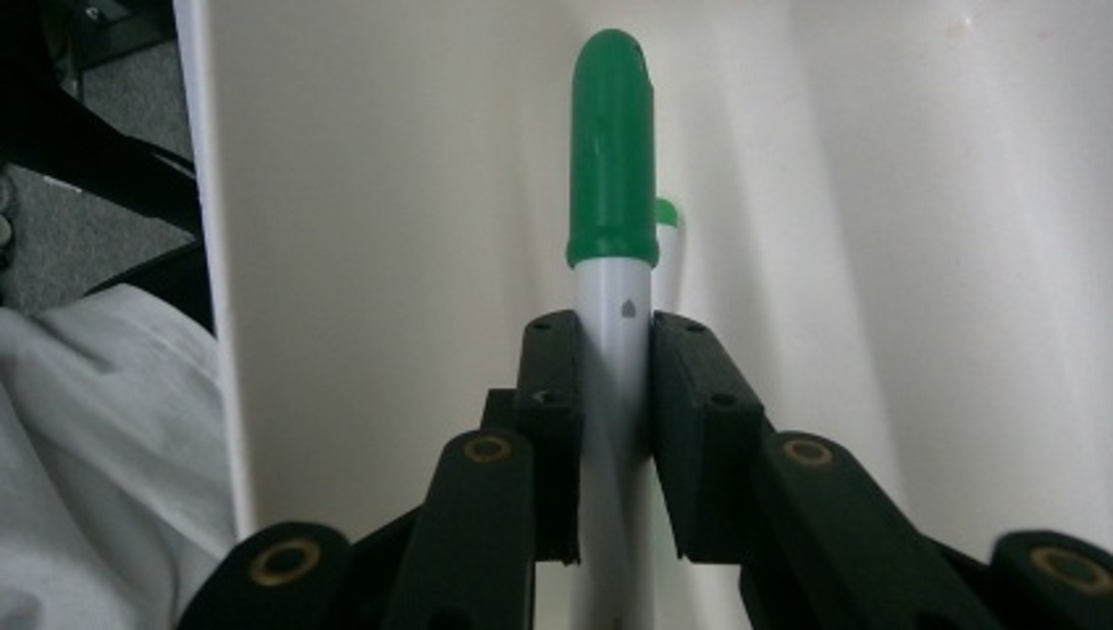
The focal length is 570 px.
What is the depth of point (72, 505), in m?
0.292
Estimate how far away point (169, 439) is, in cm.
33.7
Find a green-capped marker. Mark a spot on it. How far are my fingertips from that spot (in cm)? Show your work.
Where the fingertips would meet: pixel (601, 348), depth ≈ 11.2 cm
Green-capped marker: pixel (612, 87), depth ≈ 10.9 cm
Ahead = object depth - fingertip depth = 10.9 - 11.2 = -0.3 cm
Right of the fingertips ≈ 0.2 cm
Down from the fingertips ≈ -5.0 cm
Distance = √(ahead² + right² + down²) = √((-0.3)² + 0.2² + (-5.0)²) = 5.0 cm
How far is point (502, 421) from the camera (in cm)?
8.6
